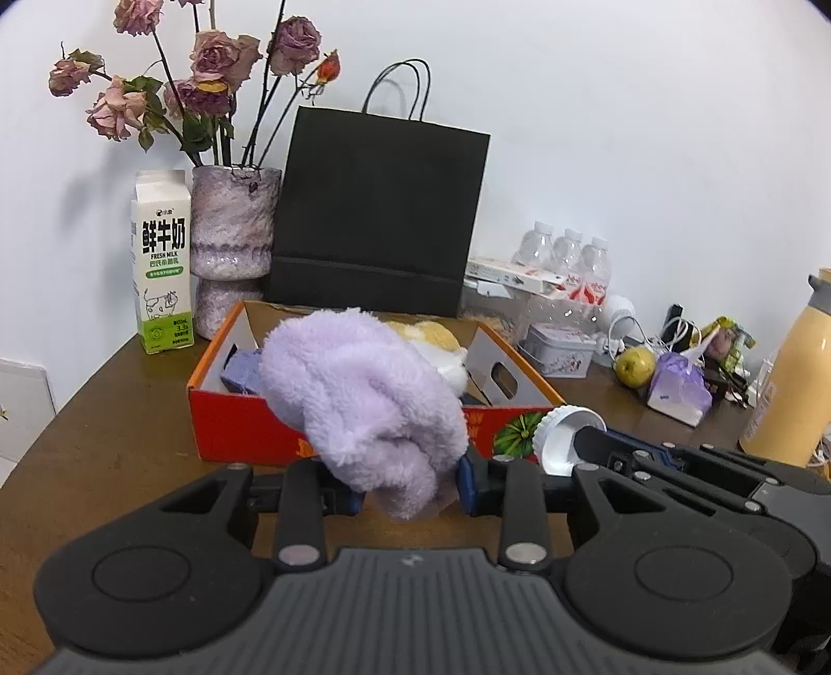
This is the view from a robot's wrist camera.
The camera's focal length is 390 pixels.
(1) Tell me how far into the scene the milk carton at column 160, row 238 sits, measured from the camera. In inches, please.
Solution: 15.0in
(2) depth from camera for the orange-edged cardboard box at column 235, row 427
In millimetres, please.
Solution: 273mm
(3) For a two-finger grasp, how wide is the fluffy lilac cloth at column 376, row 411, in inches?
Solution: 1.5in
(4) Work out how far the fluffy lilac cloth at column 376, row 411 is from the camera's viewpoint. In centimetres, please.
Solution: 9.5cm
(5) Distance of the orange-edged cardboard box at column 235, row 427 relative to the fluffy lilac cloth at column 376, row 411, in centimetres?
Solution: 22.4cm
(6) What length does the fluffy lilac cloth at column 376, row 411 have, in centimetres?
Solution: 7.1cm
